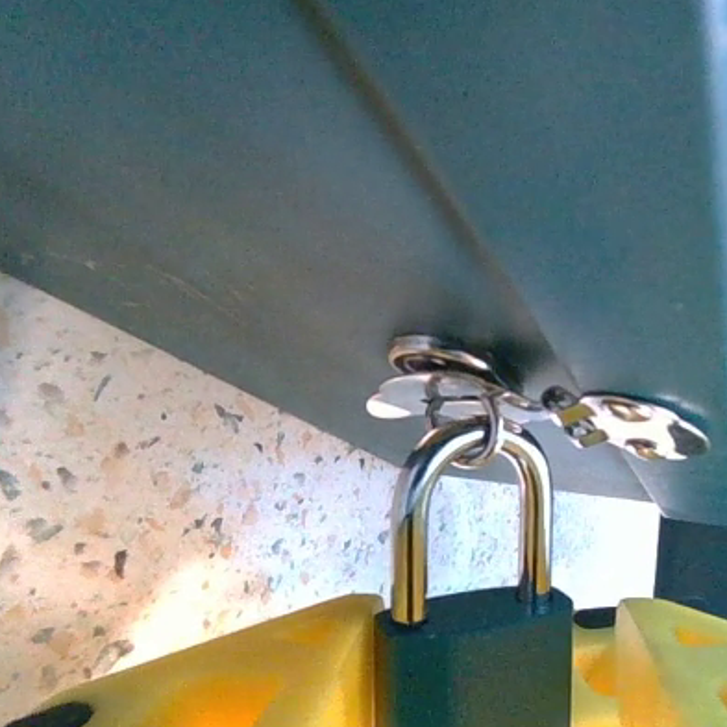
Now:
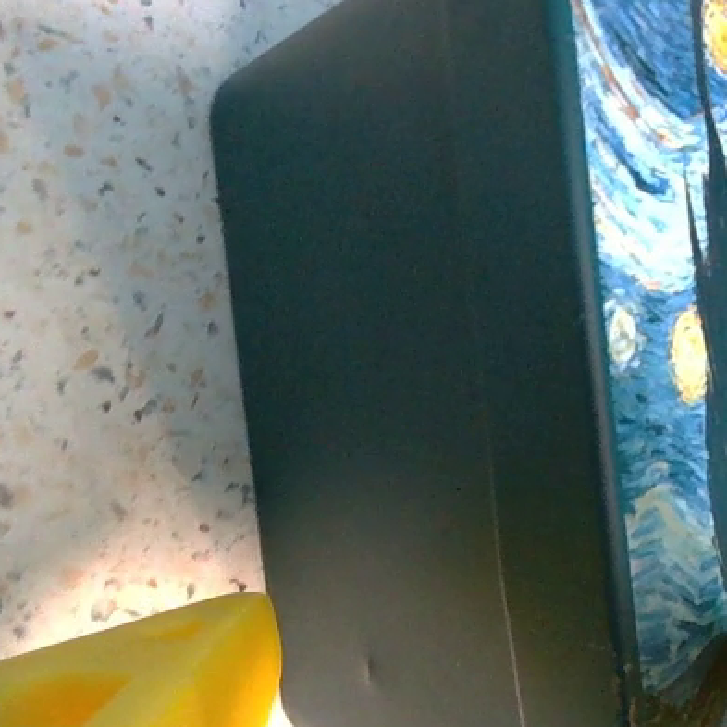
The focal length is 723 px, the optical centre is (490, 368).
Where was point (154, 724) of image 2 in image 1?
on the gripper
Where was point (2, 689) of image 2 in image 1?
on the gripper
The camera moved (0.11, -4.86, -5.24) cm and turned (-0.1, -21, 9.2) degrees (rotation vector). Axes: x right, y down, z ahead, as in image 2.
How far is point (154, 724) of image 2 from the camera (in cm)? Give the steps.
Same point in image 1: it moves with the camera, so can't triangulate
Estimated depth: about 6.3 cm
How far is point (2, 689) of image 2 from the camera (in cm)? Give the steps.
Same point in image 1: it moves with the camera, so can't triangulate
Estimated depth: about 6.7 cm
